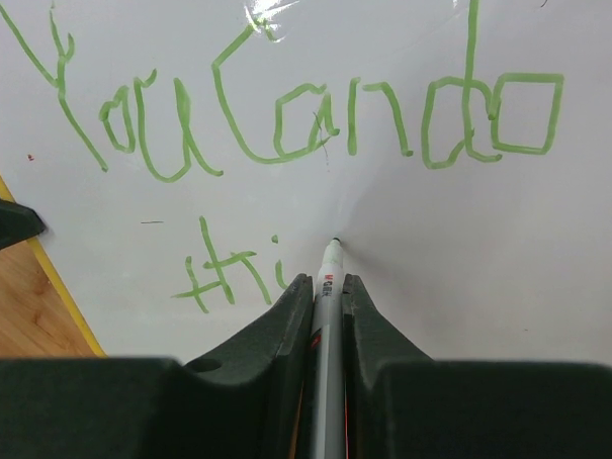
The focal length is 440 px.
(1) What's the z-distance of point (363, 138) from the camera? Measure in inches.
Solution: 6.6 inches
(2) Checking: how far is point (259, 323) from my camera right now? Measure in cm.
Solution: 10.3 centimeters
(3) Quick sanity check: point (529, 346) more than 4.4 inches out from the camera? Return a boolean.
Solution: true
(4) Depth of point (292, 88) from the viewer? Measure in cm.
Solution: 16.2 centimeters
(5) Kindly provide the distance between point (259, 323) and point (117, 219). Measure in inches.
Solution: 5.3 inches
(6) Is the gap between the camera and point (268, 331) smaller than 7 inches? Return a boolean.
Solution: true
